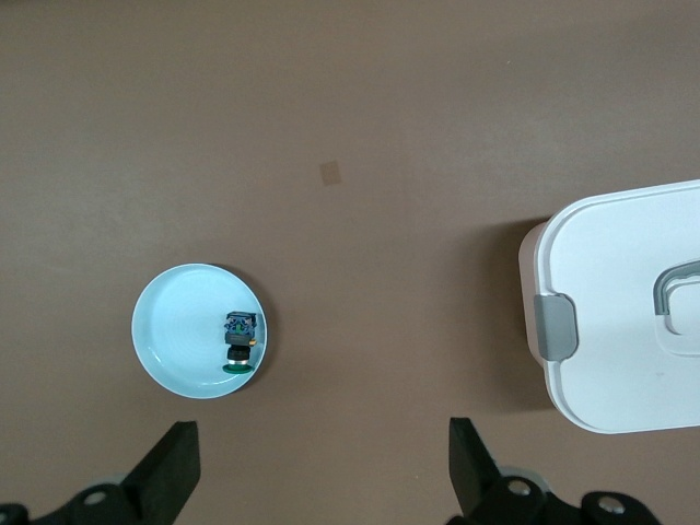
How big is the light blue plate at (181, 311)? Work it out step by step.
Actual size ≈ 18.4 cm
Opposite edges: (199, 264), (199, 398)
Size in the image = 398 − 264 = 134 px
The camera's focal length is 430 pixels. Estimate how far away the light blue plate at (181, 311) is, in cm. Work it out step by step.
Distance = focal length × actual size / size in the image = 430 × 18.4 / 134 = 59.0 cm
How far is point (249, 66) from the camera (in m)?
0.549
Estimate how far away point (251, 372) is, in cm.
56.4
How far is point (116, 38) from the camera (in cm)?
55.7
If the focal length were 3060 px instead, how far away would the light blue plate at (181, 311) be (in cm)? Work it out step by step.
Distance = focal length × actual size / size in the image = 3060 × 18.4 / 134 = 420.2 cm
